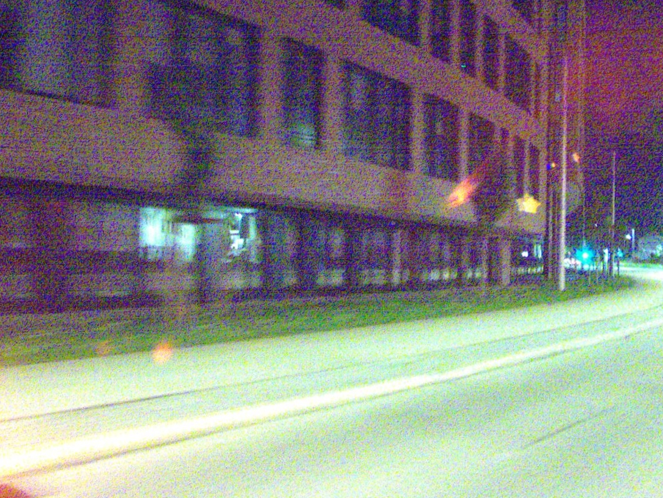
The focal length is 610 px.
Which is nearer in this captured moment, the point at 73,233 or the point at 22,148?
the point at 22,148

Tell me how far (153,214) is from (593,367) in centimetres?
1234

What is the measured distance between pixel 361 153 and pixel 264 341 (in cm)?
1264

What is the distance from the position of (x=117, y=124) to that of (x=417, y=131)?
11.5 m

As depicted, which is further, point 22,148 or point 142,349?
point 22,148

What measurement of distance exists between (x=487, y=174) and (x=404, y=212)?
10.6ft

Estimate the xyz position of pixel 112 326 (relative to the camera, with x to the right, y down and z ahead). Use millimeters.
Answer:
(-3783, 1278, 10128)

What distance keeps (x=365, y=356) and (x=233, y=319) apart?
4.31 m

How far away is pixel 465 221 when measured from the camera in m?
26.6

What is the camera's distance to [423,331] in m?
11.4

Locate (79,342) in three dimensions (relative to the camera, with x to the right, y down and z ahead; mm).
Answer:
(-3813, 1365, 8865)

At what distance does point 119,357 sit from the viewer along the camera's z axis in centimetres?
814

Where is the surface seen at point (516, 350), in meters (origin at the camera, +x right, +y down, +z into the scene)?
(2.84, 1.50, 9.68)

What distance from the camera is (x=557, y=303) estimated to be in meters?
19.5

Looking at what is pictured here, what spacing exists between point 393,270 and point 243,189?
35.6 ft

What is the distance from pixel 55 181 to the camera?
13.4 metres

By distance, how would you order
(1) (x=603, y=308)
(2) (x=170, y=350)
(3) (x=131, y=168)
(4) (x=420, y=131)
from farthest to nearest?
(4) (x=420, y=131)
(1) (x=603, y=308)
(3) (x=131, y=168)
(2) (x=170, y=350)

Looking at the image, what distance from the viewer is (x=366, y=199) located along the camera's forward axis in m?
19.1

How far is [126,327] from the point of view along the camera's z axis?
1023 cm

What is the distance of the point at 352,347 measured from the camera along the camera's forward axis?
9.41 metres

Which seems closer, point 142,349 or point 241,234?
point 142,349

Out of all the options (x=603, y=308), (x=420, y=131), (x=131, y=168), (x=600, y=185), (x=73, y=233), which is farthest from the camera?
(x=600, y=185)

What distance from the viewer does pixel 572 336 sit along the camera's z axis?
449 inches
